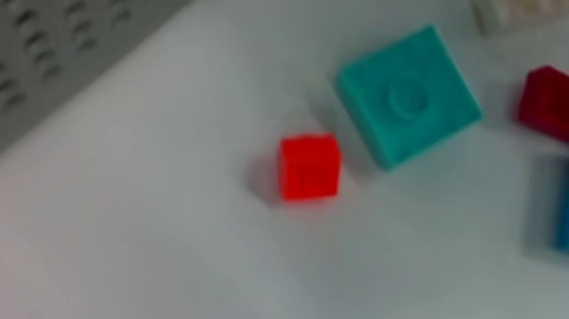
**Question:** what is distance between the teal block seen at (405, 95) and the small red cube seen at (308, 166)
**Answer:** 3.7 cm

